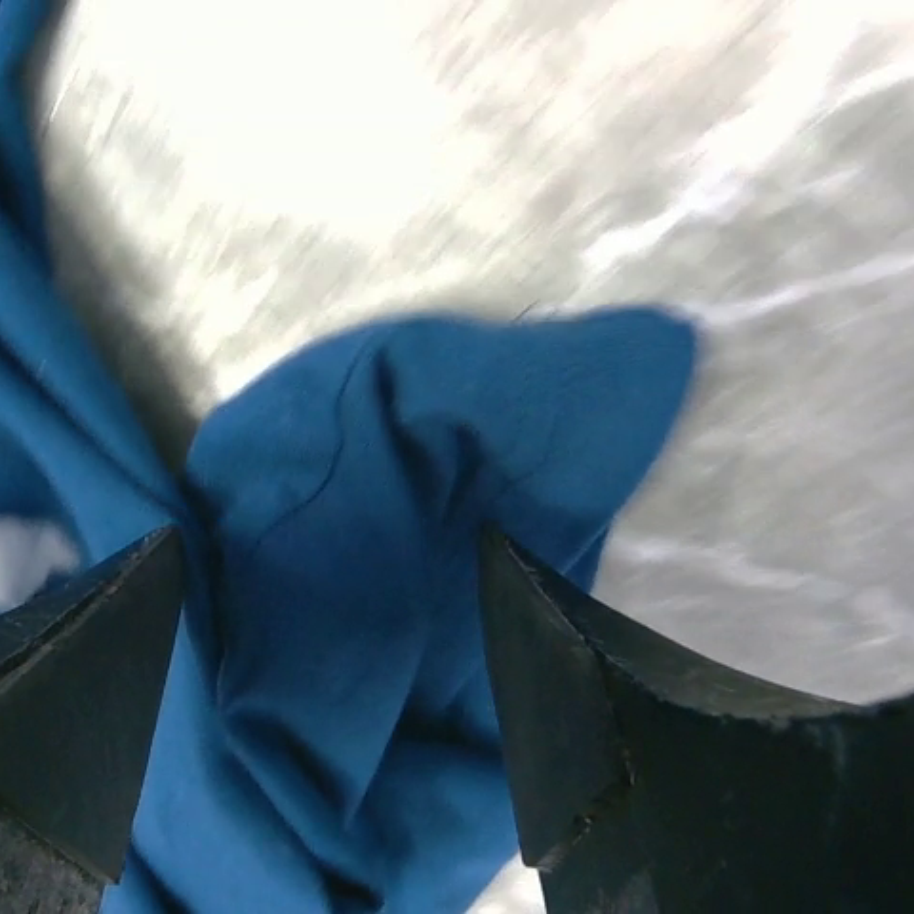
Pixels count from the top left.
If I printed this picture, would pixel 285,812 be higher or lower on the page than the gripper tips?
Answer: In the picture, pixel 285,812 appears lower than the gripper tips.
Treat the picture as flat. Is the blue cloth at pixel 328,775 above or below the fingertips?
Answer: The blue cloth at pixel 328,775 appears below the fingertips in the picture.
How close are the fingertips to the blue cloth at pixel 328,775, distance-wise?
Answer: About 4.9 centimetres from the blue cloth at pixel 328,775.
